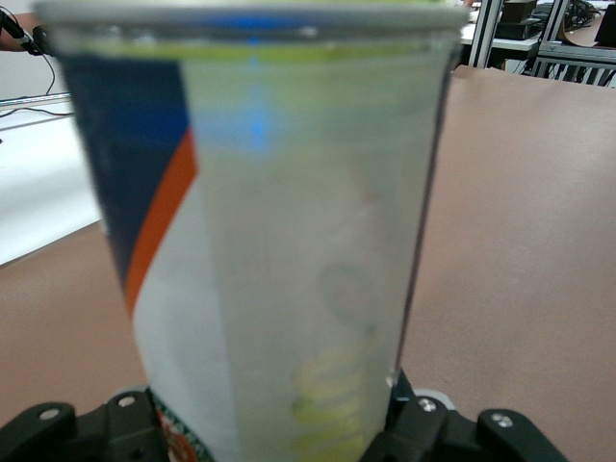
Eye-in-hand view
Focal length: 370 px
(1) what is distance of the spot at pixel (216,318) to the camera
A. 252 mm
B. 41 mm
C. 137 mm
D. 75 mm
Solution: D
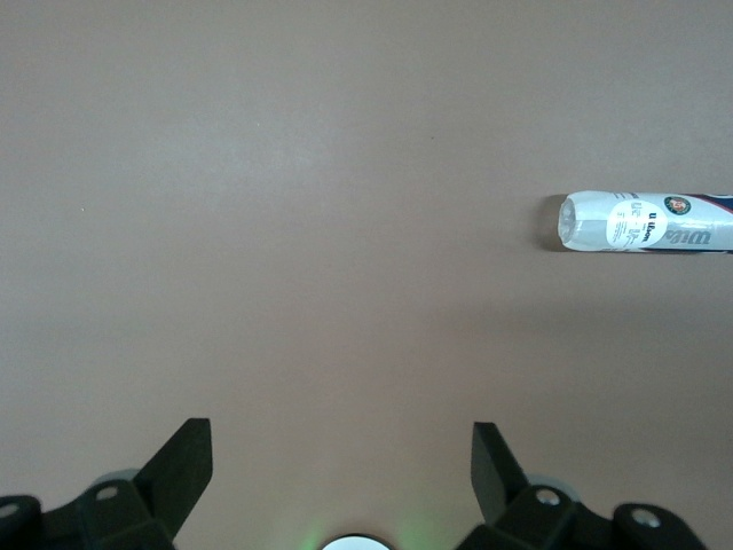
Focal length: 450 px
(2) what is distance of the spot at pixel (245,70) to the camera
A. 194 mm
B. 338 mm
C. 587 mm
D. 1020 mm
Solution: C
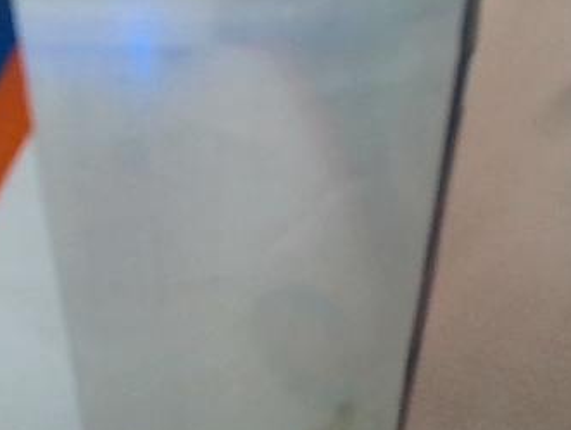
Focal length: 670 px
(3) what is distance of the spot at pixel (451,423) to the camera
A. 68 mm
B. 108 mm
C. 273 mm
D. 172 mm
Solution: C
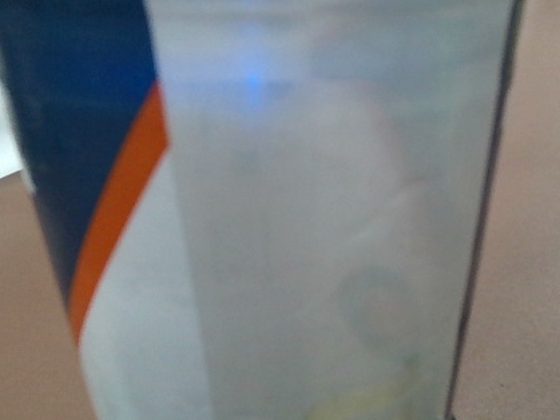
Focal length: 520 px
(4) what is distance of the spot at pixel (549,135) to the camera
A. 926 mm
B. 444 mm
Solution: B
